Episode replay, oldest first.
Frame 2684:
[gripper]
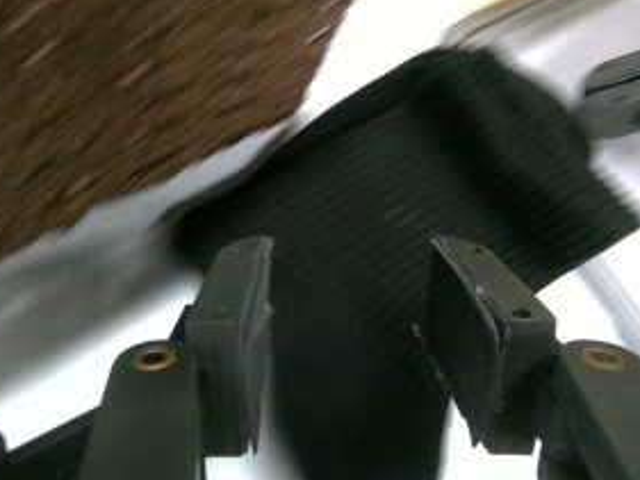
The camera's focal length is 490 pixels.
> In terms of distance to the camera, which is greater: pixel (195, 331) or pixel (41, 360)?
Pixel (41, 360).
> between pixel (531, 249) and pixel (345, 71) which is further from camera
My answer is pixel (345, 71).
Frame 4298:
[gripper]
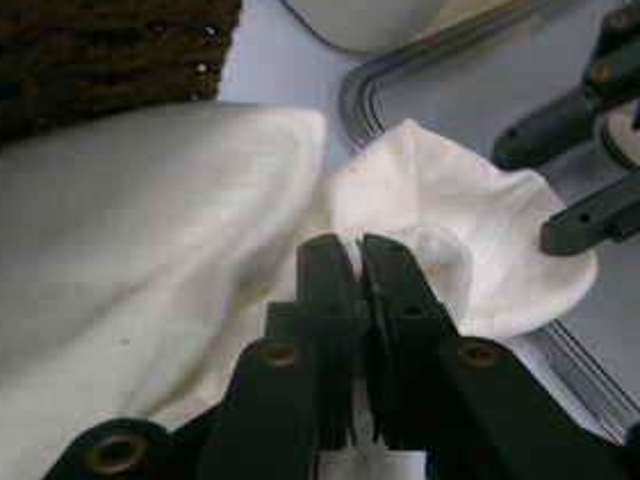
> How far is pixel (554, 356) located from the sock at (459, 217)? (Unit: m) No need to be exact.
It comes to 0.06 m.
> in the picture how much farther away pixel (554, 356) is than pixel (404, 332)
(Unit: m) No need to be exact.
Around 0.10 m deeper.
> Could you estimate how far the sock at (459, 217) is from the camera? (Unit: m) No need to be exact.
Depth: 0.16 m.
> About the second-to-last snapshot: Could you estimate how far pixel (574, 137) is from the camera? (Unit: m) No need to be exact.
It's roughly 0.16 m from the lens.
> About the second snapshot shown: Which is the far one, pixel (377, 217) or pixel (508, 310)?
It's pixel (508, 310).
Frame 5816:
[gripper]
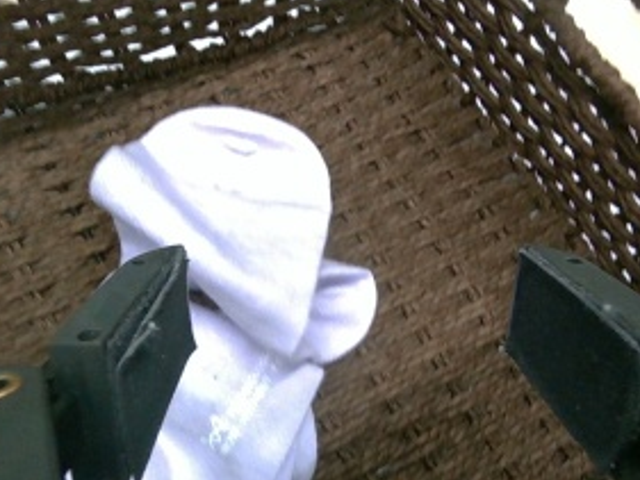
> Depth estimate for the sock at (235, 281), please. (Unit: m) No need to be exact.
0.15 m or so.
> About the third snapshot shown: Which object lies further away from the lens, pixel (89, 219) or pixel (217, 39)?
Pixel (217, 39) lies farther out.
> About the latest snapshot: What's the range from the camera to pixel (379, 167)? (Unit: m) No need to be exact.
Depth: 0.23 m.
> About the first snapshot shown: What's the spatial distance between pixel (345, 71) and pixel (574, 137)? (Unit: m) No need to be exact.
About 0.08 m.
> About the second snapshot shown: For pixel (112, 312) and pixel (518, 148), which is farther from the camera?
The more distant is pixel (518, 148).
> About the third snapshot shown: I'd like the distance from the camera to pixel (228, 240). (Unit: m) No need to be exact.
0.17 m.
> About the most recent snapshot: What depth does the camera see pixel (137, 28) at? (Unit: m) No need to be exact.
Around 0.20 m.
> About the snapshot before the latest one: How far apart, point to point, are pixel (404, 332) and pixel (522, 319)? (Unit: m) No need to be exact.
Around 0.10 m, point to point.
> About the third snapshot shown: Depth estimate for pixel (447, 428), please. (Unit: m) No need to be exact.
It's about 0.19 m away.
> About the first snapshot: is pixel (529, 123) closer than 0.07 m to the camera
No.
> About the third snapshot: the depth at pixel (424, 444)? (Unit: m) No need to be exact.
The depth is 0.19 m.
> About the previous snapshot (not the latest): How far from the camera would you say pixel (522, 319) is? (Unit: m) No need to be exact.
Its depth is about 0.15 m.
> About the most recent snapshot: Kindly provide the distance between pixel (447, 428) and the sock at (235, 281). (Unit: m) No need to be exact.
About 0.10 m apart.
